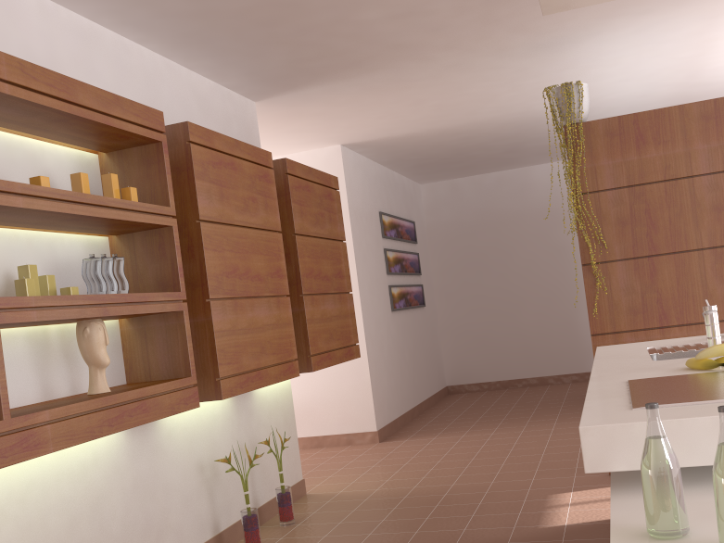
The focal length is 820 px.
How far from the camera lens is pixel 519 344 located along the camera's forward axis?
9392 mm

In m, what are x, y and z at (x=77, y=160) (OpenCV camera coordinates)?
(-1.12, -0.43, 3.26)

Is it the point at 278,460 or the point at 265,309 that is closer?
the point at 265,309

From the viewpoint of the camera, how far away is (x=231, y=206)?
3837mm

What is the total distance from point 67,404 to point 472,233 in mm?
7389

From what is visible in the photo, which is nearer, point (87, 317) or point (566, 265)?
point (87, 317)

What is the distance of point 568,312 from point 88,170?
6891 mm

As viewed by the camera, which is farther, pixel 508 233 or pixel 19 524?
pixel 508 233

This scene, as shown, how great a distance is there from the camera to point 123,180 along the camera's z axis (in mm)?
3366

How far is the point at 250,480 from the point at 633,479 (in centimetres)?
297

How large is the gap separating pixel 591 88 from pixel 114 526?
4.49 meters

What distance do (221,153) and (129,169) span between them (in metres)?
0.56

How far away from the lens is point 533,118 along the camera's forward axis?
22.3 feet

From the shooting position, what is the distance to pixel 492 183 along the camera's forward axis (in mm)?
9500

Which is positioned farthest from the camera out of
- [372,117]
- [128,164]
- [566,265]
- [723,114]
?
[566,265]

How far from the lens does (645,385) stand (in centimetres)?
219

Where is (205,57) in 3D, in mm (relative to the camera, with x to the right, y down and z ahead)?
(-806, -1099, 4293)

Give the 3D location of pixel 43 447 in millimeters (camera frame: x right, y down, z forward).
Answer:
(-929, 512, 2394)

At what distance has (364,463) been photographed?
19.4 ft

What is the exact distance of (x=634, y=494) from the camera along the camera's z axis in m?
1.70

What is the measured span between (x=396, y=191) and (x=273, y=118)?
298cm

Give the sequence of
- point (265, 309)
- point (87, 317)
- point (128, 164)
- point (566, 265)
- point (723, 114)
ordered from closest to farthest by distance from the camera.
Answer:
point (87, 317) → point (128, 164) → point (265, 309) → point (723, 114) → point (566, 265)

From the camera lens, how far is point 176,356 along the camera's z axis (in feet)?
10.8
